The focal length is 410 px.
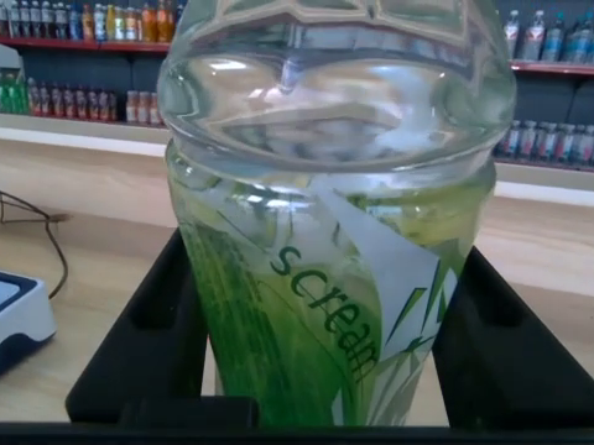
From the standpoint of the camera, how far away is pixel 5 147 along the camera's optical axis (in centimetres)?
76.1

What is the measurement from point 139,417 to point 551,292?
0.641 metres

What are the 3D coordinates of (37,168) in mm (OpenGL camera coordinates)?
(-497, 103, -758)

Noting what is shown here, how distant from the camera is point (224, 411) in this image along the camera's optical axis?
6.1 centimetres

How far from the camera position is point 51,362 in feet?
1.271

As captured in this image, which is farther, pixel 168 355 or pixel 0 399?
pixel 0 399

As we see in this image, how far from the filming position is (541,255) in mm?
563

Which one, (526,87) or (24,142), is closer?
(24,142)

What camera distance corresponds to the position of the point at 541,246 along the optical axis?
55.8 centimetres

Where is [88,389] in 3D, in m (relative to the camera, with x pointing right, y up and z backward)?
(-0.035, -0.028, -0.066)

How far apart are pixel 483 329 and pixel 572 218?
21.83 inches

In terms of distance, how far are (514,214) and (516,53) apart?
1374 millimetres

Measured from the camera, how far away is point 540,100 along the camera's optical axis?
5.808 ft

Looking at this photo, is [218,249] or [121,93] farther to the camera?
[121,93]

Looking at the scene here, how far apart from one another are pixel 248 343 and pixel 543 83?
2.060 metres

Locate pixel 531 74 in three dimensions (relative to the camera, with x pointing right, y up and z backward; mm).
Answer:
(995, 630, -1744)

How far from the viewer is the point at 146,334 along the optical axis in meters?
0.078

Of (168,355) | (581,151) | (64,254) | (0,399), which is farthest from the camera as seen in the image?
(581,151)

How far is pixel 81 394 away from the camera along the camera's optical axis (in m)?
0.065

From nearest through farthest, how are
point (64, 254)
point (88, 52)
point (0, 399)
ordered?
point (0, 399), point (64, 254), point (88, 52)

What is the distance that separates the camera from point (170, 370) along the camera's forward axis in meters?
0.071
